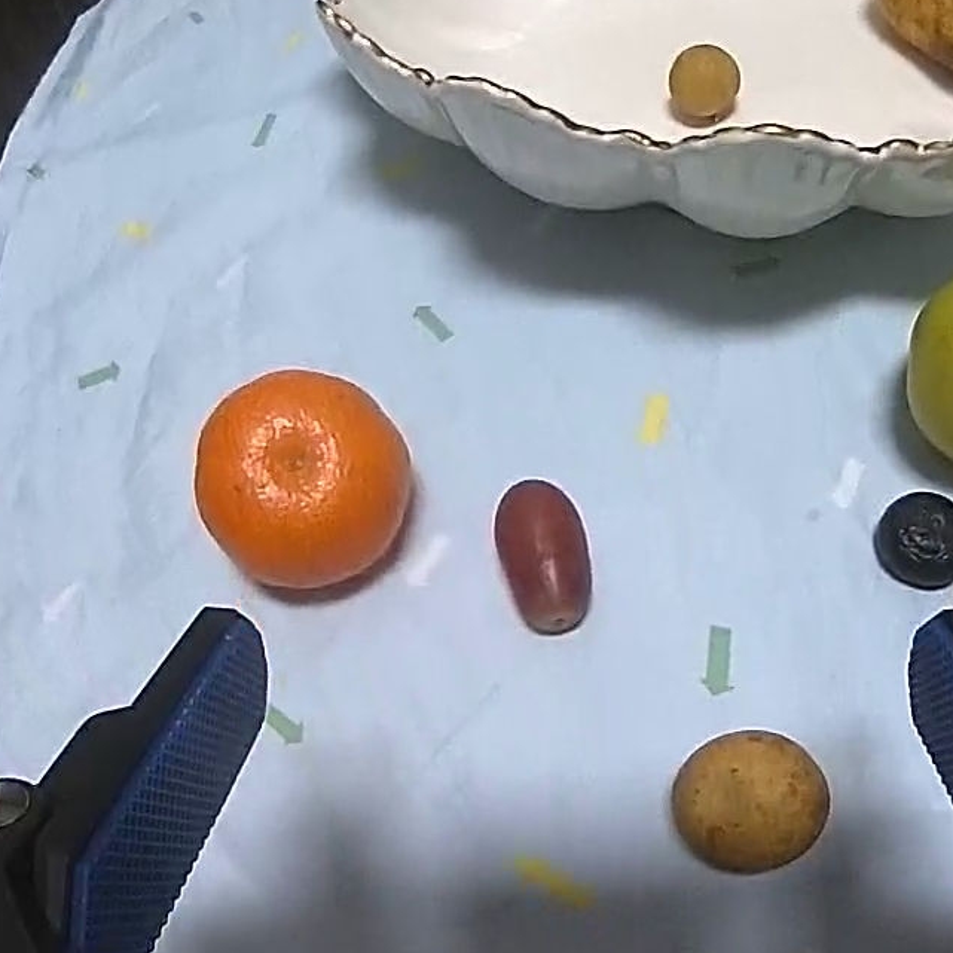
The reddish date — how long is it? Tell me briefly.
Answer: close to 3.3 cm
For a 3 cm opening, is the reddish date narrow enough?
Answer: yep
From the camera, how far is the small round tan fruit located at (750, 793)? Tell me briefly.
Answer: Around 14.2 cm.
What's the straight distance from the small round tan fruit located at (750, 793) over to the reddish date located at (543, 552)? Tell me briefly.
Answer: Close to 6.5 cm.
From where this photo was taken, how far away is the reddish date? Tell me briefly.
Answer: The depth is 18.3 cm.
